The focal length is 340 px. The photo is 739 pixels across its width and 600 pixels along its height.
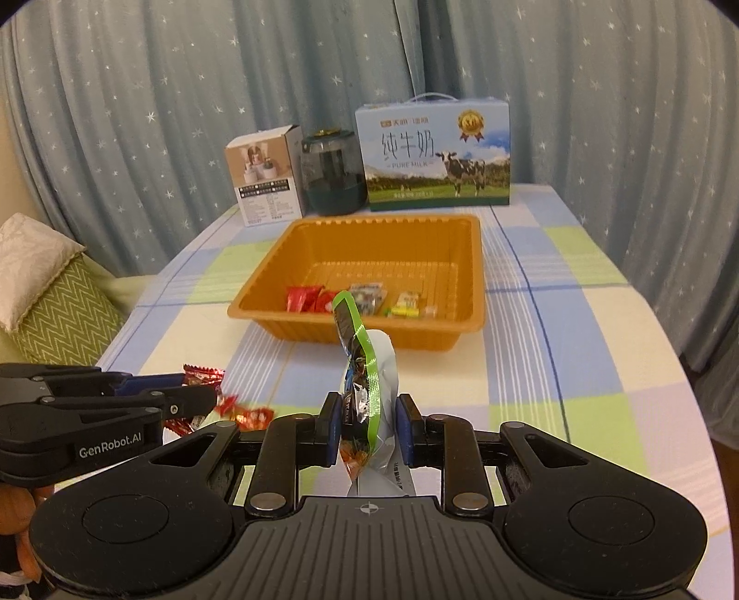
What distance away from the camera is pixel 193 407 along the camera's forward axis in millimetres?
180

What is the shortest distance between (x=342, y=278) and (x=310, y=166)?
26.5 cm

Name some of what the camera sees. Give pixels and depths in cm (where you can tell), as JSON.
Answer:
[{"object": "green-edged snack pouch", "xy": [365, 369], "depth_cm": 13.8}, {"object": "green zigzag cushion", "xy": [56, 305]}]

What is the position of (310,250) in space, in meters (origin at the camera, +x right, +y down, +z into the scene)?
(-0.090, -0.104, 0.511)

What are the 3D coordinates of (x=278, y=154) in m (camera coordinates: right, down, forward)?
(-0.175, -0.318, 0.596)

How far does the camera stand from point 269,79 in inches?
26.42

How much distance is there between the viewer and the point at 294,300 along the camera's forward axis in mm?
410

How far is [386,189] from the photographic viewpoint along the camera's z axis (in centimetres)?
62.2

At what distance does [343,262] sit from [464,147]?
0.31 meters

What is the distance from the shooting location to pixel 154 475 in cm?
5.7

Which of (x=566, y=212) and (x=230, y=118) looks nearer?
(x=566, y=212)

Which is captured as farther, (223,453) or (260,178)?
(260,178)

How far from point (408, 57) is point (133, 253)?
1.14 meters

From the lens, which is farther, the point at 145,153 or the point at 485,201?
the point at 145,153

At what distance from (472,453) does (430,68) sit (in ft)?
2.72

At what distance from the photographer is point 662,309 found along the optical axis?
35.19 inches

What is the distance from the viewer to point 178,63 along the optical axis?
0.63m

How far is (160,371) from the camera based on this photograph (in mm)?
397
